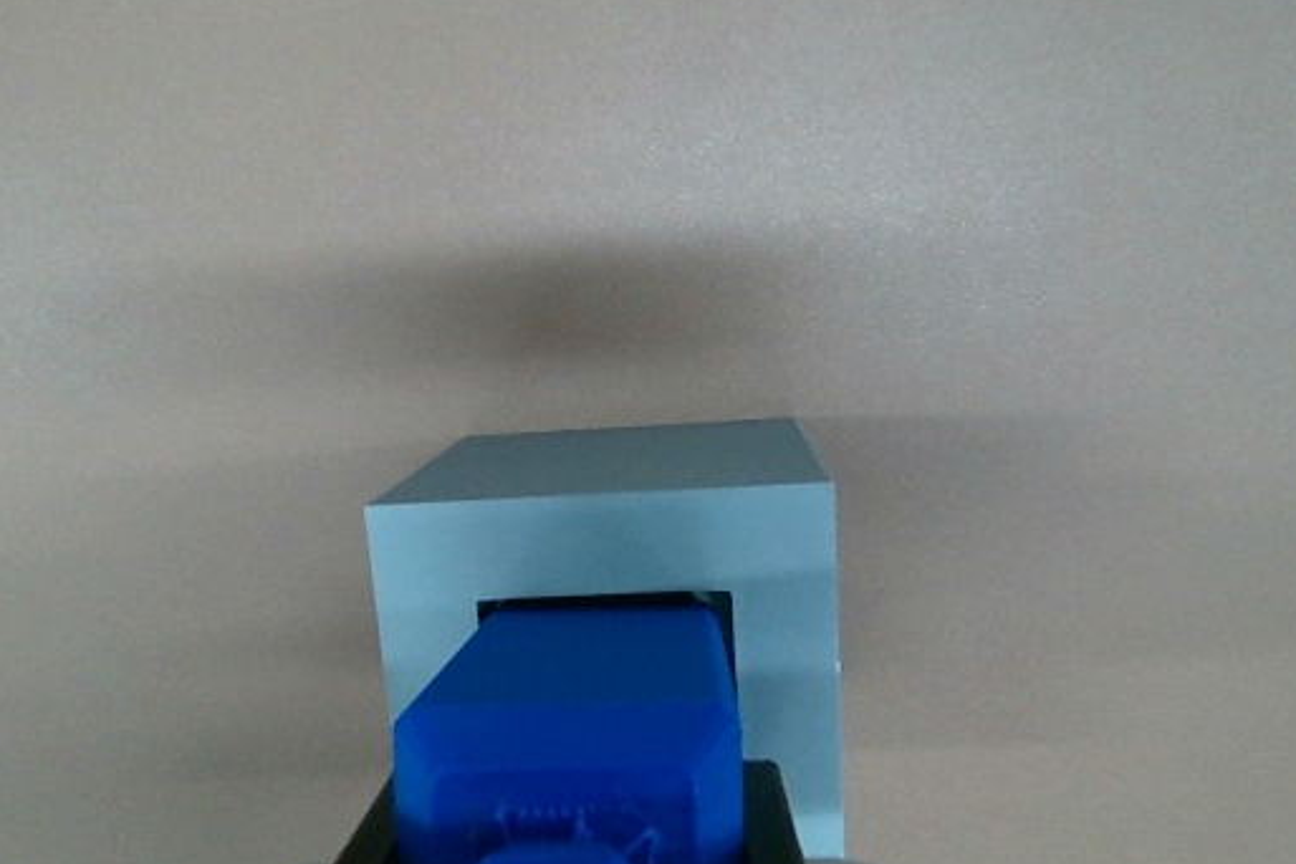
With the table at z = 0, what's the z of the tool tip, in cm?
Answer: The tips are 11.5 cm up.
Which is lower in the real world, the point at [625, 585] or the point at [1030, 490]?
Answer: The point at [1030, 490] is lower.
